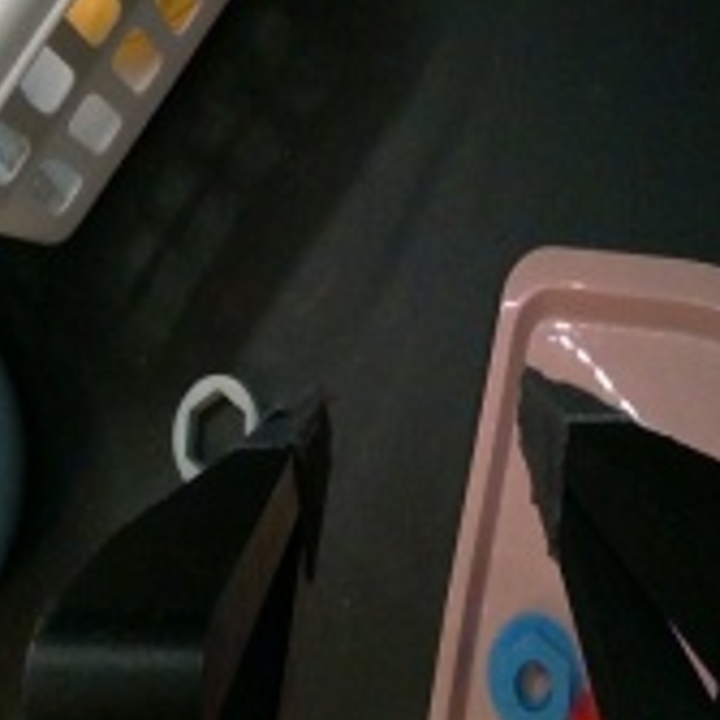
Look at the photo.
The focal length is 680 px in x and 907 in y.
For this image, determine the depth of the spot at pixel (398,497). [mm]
253 mm
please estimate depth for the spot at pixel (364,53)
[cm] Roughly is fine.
28 cm
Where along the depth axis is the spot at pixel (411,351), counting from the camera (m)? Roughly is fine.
0.26 m
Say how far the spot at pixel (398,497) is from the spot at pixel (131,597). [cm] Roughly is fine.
18 cm
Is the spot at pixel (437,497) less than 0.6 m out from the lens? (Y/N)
Y
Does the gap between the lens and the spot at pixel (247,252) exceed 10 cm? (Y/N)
Y
